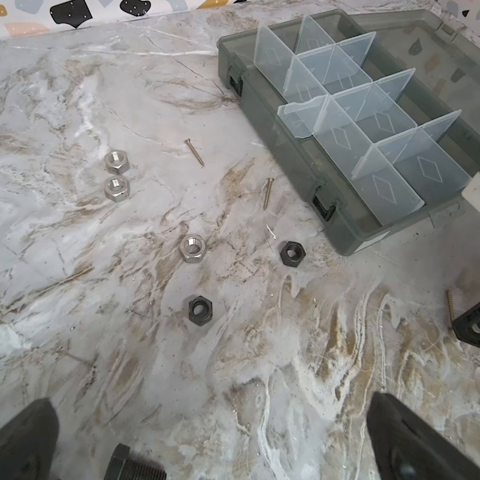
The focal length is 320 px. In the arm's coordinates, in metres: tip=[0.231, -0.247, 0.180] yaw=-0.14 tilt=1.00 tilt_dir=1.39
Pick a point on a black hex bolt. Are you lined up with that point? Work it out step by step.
Black hex bolt: pixel (135, 475)
Going straight down, the gripper lands at: (196, 432)
Gap right in the image ≈ -0.042 m
Gap up in the image ≈ -0.023 m
Image right, in the arm's axes = (cos(yaw), sin(yaw)) = (cos(-0.14), sin(-0.14)) = (0.990, -0.140)
Image up, in the arm's axes = (-sin(yaw), cos(yaw)) = (0.140, 0.990)
Move = gap right · image right + gap up · image up = -0.042 · (0.990, -0.140) + (-0.023) · (0.140, 0.990) = (-0.045, -0.017) m
Goal = tip + move = (0.231, -0.247) + (-0.045, -0.017) = (0.186, -0.264) m
Distance to move = √((-0.045)² + (-0.017)²) = 0.048 m
Lined up (within 0.02 m)? 0.048 ≥ 0.02, so no
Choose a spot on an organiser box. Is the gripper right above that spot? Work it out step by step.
Organiser box: pixel (277, 145)
Going straight down, the gripper lands at: (196, 432)
Gap right in the image ≈ 0.085 m
Gap up in the image ≈ 0.261 m
Image right, in the arm's axes = (cos(yaw), sin(yaw)) = (cos(-0.14), sin(-0.14)) = (0.990, -0.140)
Image up, in the arm's axes = (-sin(yaw), cos(yaw)) = (0.140, 0.990)
Move = gap right · image right + gap up · image up = 0.085 · (0.990, -0.140) + 0.261 · (0.140, 0.990) = (0.121, 0.246) m
Goal = tip + move = (0.231, -0.247) + (0.121, 0.246) = (0.352, -0.001) m
Distance to move = √(0.121² + 0.246²) = 0.274 m
Lined up (within 0.02 m)? 0.274 ≥ 0.02, so no
